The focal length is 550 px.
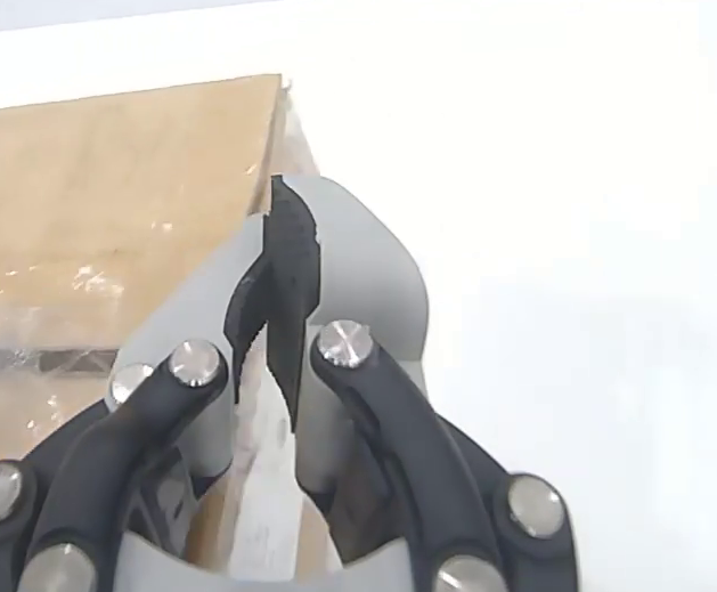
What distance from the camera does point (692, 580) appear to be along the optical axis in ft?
0.870

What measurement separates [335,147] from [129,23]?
0.921 feet

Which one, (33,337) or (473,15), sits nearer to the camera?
(33,337)

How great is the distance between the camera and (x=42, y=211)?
0.192 metres

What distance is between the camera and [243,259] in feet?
0.363

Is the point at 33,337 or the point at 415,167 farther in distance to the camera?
the point at 415,167

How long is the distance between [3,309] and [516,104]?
0.330m

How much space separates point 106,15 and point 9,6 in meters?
0.454

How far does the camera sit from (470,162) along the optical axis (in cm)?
36.2

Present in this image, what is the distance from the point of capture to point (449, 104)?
0.381m

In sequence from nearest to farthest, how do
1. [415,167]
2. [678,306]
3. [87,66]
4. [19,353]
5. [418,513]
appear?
[418,513] → [19,353] → [678,306] → [415,167] → [87,66]

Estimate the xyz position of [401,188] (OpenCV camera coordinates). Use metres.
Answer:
(0.025, -0.069, 0.363)

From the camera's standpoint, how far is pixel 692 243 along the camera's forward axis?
1.049 feet

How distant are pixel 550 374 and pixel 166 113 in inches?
9.12

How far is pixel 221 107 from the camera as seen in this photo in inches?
7.76

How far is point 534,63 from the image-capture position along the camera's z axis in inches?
15.05

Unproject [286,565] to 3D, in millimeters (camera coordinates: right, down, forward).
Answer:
(-39, 137, 291)

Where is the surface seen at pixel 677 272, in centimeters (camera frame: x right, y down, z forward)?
(17.0, -1.3, 31.5)

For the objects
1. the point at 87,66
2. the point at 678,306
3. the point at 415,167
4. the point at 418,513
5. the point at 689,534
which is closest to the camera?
the point at 418,513

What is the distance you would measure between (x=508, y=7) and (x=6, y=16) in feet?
6.206

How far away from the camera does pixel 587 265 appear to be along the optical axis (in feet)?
1.067

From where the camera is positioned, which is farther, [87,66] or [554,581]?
[87,66]

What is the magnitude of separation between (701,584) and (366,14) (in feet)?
1.365
